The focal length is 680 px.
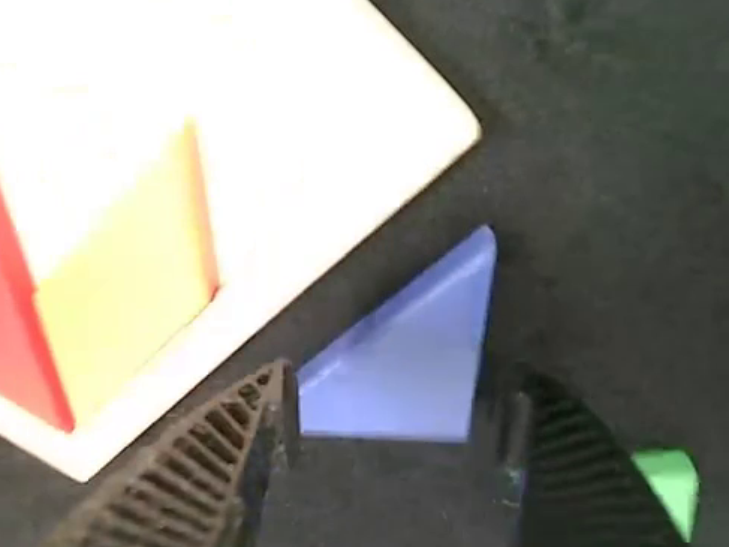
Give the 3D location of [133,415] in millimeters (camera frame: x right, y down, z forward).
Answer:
(-54, 33, 157)

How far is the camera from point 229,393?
0.12 metres

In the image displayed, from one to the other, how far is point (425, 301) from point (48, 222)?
0.249ft

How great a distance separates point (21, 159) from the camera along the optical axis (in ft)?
0.41

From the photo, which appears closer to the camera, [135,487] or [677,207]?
[135,487]

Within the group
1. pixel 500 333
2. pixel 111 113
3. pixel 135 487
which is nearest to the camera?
pixel 135 487

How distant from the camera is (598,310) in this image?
14.0cm

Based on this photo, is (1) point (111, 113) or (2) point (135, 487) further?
(1) point (111, 113)

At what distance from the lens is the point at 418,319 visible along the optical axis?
13.6 cm

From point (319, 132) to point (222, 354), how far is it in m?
0.06

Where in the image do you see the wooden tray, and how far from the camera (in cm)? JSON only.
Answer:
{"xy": [397, 110], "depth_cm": 11.7}

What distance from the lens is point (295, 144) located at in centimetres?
12.2

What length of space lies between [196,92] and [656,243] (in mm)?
89

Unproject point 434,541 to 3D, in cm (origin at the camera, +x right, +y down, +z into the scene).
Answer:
(1.9, 7.1, 18.0)

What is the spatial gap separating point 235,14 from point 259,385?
0.208ft

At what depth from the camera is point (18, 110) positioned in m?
0.12

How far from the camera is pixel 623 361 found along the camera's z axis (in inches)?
5.76

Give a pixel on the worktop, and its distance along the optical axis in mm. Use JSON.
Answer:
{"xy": [651, 122], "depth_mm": 119}

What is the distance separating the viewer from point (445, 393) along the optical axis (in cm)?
14.6
